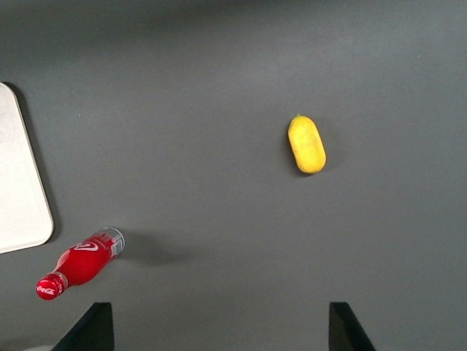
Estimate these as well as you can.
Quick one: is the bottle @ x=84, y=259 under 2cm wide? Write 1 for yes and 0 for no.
0
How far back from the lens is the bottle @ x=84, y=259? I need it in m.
Its depth is about 0.493m.
